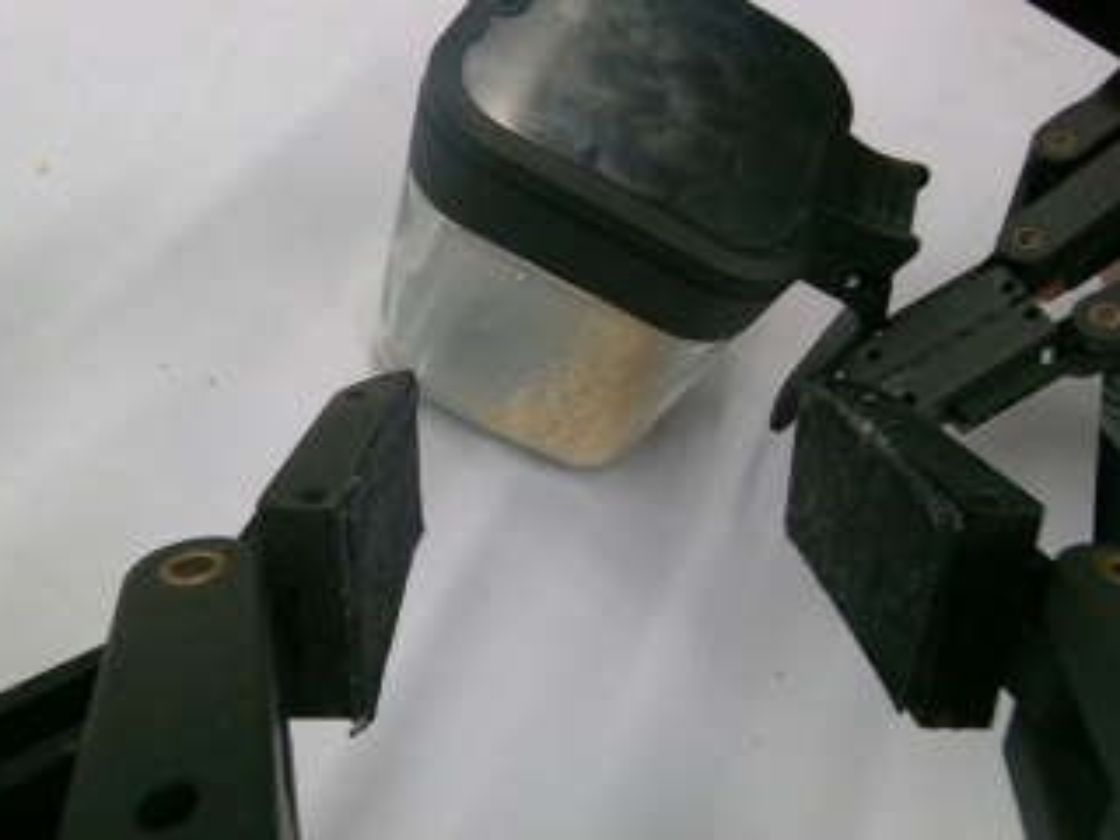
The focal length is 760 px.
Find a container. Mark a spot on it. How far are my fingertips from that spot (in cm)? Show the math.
Where the fingertips would meet: pixel (599, 434), depth ≈ 11.2 cm
Container: pixel (642, 183), depth ≈ 12.7 cm
Ahead = object depth − fingertip depth = 12.7 − 11.2 = 1.5 cm
Right of the fingertips ≈ 0.9 cm
Down from the fingertips ≈ -4.2 cm
Total distance = √(ahead² + right² + down²) = √(1.5² + 0.9² + (-4.2)²) = 4.5 cm
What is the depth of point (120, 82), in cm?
21.2
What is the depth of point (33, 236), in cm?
18.4
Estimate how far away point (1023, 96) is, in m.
0.34
